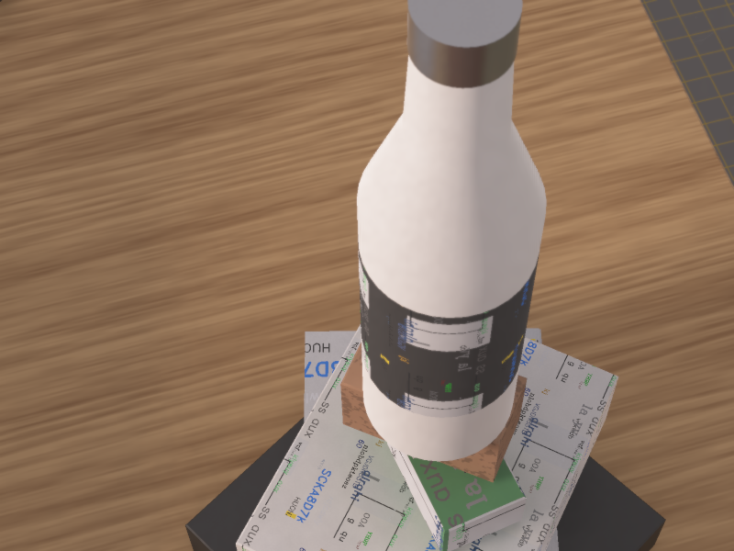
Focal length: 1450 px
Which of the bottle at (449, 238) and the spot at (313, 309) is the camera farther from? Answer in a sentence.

The farther one is the spot at (313, 309).

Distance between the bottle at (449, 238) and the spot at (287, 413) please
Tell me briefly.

Around 35.3 cm, point to point.

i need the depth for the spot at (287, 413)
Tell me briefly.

About 77.0 cm from the camera.

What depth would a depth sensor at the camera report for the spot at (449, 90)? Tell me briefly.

Approximately 38.9 cm.

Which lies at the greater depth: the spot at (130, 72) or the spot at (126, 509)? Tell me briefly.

Farther: the spot at (130, 72)

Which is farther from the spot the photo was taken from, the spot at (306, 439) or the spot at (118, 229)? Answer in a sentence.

The spot at (118, 229) is further away.

